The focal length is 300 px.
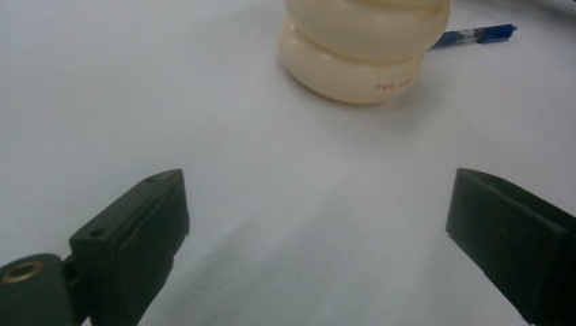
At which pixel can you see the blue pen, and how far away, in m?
(476,34), 0.280 m

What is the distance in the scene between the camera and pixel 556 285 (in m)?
0.061

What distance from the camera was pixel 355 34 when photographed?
15.7cm

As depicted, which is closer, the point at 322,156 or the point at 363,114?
the point at 322,156

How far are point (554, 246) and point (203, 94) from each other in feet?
0.580

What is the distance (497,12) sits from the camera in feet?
1.133

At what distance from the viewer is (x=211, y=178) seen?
149mm

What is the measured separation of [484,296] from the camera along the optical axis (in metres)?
0.131

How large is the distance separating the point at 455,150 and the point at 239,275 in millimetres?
153

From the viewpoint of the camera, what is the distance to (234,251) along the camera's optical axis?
12.8 centimetres

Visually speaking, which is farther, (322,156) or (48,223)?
(322,156)

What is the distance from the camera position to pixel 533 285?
0.213ft

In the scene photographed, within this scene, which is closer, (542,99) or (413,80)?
(413,80)

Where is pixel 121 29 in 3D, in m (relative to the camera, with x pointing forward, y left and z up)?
(0.216, 0.123, 0.099)

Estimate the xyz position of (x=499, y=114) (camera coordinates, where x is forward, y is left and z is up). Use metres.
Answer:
(0.219, -0.158, 0.036)

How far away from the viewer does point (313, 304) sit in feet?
0.392

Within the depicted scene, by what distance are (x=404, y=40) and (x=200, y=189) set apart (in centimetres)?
13.2

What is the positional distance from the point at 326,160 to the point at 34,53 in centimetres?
19.7
